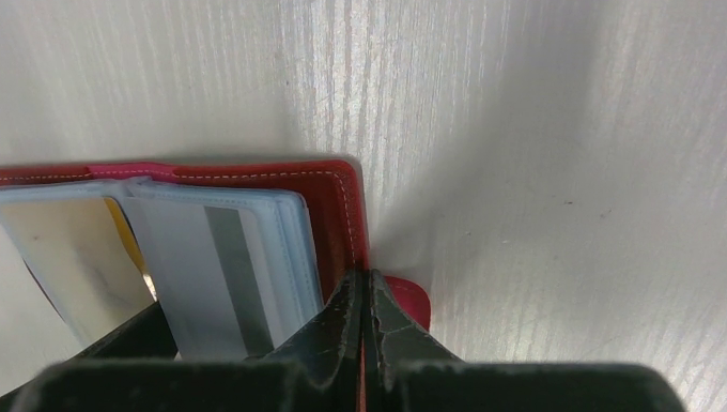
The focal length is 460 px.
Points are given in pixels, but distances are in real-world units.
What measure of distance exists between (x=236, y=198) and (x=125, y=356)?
0.080 m

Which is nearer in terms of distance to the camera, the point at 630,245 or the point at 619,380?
the point at 619,380

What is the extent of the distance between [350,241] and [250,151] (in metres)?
0.041

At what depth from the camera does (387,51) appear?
0.117 metres

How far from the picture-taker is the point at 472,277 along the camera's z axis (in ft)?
0.464

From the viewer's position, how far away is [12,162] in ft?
0.587

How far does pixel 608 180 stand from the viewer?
0.116 metres

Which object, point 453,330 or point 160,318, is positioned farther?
point 160,318

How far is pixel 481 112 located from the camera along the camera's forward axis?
117 millimetres

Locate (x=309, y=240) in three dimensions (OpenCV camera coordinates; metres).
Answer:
(-0.017, 0.011, 0.144)

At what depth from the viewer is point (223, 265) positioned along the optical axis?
0.151 metres

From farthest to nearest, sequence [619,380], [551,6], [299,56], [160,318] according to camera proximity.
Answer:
[160,318] > [299,56] > [551,6] > [619,380]

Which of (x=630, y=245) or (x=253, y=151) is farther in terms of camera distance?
(x=253, y=151)

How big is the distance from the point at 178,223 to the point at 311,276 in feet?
0.155

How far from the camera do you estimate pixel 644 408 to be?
0.103 ft

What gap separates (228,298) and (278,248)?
0.034 m

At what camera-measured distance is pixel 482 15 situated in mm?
107

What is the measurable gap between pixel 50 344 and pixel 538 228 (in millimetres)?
251

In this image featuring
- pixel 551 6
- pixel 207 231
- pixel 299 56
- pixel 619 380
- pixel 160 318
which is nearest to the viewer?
pixel 619 380

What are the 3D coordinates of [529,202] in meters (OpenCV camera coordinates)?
(0.045, -0.001, 0.125)

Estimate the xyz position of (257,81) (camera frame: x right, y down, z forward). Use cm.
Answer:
(-3.0, -3.5, 13.2)

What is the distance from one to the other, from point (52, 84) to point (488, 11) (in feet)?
0.459

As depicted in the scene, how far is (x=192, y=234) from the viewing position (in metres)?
0.151
